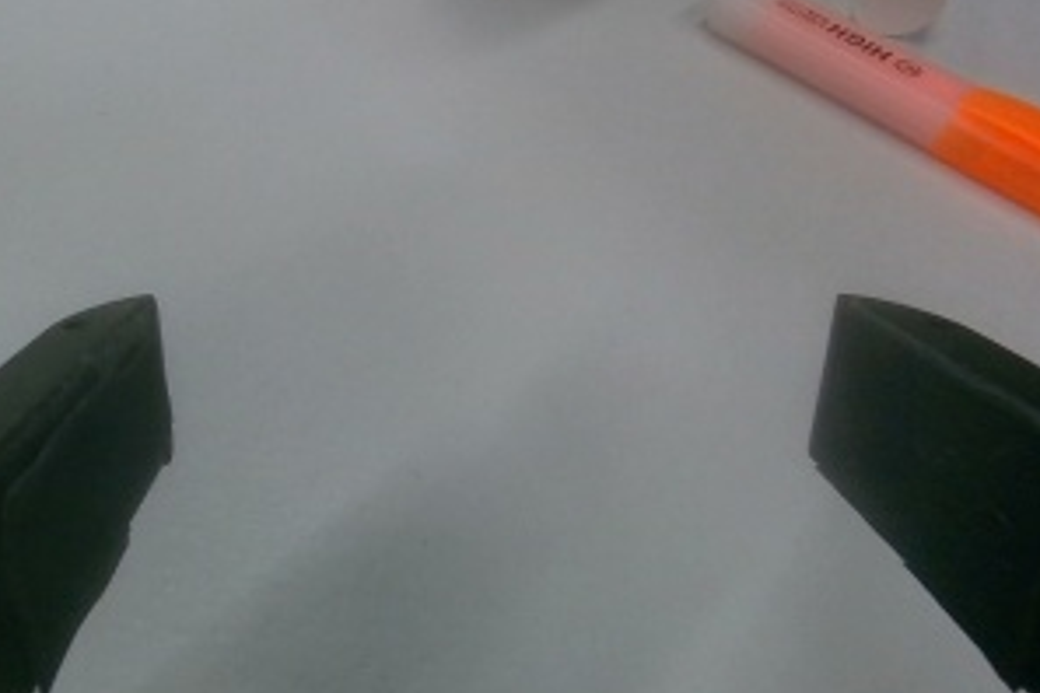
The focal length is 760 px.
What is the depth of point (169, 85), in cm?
22.4
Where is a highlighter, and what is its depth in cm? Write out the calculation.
Position in the image: (982, 131)
Opposite edges: (895, 131), (932, 64)
Span in the image = √((932 − 895)² + (131 − 64)²) = 77 px
True span ≈ 2.2 cm
Distance = focal length × true span ÷ span in the image = 760 × 2.2 ÷ 77 = 21.7 cm
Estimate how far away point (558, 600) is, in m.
0.134
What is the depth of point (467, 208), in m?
0.195
